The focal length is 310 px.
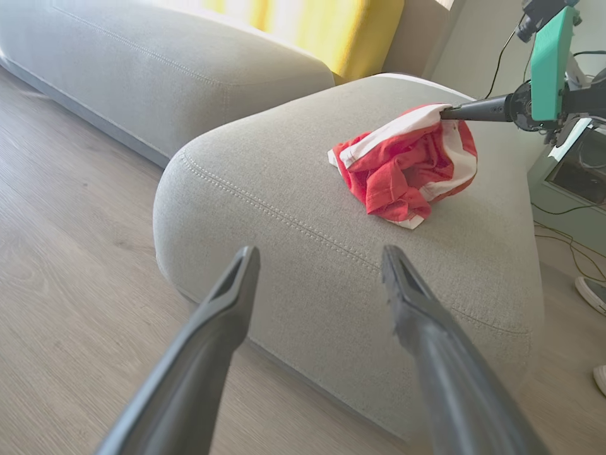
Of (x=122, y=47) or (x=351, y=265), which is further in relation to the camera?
(x=122, y=47)

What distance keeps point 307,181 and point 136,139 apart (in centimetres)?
67.1

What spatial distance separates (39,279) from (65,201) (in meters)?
0.231

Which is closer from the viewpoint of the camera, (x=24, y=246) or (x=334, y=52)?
(x=24, y=246)

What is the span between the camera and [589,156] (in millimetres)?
1050

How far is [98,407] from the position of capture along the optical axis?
476mm

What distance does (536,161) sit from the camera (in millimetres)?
1175

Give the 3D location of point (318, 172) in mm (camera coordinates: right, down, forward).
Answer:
(21, -75, 421)

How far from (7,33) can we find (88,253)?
0.800 m

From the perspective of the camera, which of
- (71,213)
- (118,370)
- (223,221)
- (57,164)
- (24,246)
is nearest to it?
(223,221)

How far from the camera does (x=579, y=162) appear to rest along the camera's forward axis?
1.073 meters

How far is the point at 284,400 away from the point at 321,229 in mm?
340

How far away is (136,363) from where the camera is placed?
0.535 metres

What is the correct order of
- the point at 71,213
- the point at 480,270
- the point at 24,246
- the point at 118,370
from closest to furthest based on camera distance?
1. the point at 480,270
2. the point at 118,370
3. the point at 24,246
4. the point at 71,213

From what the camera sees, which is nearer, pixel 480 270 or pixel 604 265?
pixel 480 270

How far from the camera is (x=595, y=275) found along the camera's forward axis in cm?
104.7

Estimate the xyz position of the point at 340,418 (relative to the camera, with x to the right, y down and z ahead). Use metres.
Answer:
(0.064, 0.328, 0.532)

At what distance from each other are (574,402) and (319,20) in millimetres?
1264

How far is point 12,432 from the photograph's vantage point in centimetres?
43.1

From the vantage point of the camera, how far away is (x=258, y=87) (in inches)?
27.74

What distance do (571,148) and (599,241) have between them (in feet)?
1.364

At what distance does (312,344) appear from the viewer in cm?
41.3

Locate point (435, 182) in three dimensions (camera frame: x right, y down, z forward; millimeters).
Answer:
(161, -54, 366)
